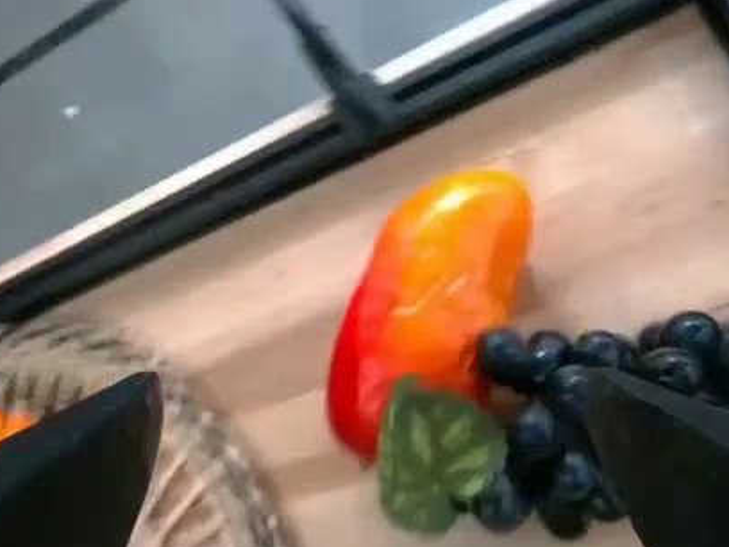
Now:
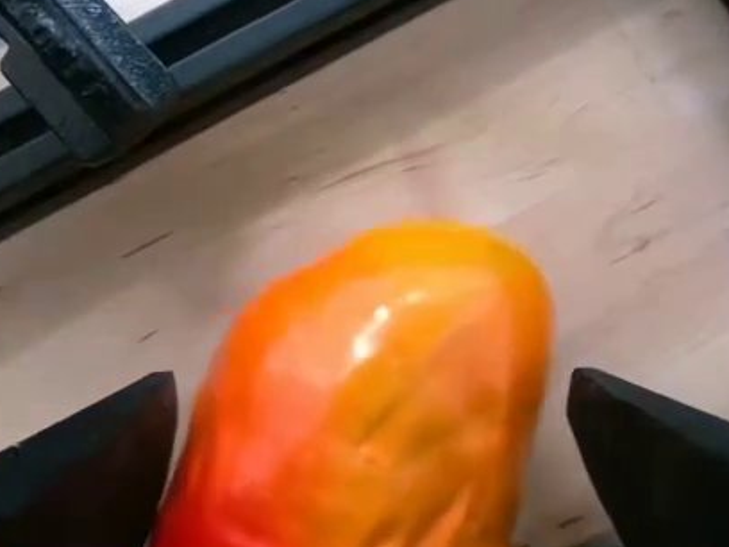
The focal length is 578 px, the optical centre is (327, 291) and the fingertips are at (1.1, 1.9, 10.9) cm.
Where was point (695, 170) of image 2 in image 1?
[696, 167]
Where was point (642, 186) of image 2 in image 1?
[659, 176]
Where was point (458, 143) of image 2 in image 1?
[546, 148]
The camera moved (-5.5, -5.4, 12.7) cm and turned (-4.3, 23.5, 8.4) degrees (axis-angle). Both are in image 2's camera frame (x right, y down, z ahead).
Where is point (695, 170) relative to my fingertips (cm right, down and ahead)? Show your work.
Same point in image 1: (696, 167)
Lens distortion: small
With the camera's turn undone = (696, 167) rotated by (4.3, -23.5, -8.4) degrees = (403, 111)
Disparity in x = 403 - 695 = -292 px
Pixels from centre = 403 - 327 = 76 px
Depth = (focal length * move right - pixels from centre * move ahead) / disparity = (578 * (-5.5) - 76 * 12.7) / (-292) = (-3179 - 965.2) / (-292) = -4144.2 / (-292) = 14.2 cm
Right of the camera = (x - centre x) * depth / focal length = (695 - 327) * 14.2 / 578 = 9.0 cm
Down from the camera = (y - centre y) * depth / focal length = (170 - 291) * 14.2 / 578 = -3.0 cm
Offset = (right, down, depth) - fingertips = (9.0, -3.0, 14.2) - (1.1, 1.9, 10.9) = (7.9, -4.9, 3.3) cm
Between the fingers? no
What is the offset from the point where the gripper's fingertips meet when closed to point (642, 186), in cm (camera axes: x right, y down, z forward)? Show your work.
Same point in image 1: (659, 176)
Lens distortion: small
With the camera's turn undone = (659, 176) rotated by (4.3, -23.5, -8.4) degrees = (375, 121)
Disparity in x = 375 - 642 = -267 px
Pixels from centre = 375 - 327 = 48 px
Depth = (focal length * move right - pixels from centre * move ahead) / disparity = (578 * (-5.5) - 48 * 12.7) / (-267) = (-3179 - 609.6) / (-267) = -3788.6 / (-267) = 14.2 cm
Right of the camera = (x - centre x) * depth / focal length = (642 - 327) * 14.2 / 578 = 7.7 cm
Down from the camera = (y - centre y) * depth / focal length = (186 - 291) * 14.2 / 578 = -2.6 cm
Offset = (right, down, depth) - fingertips = (7.7, -2.6, 14.2) - (1.1, 1.9, 10.9) = (6.6, -4.5, 3.3) cm
Between the fingers? no
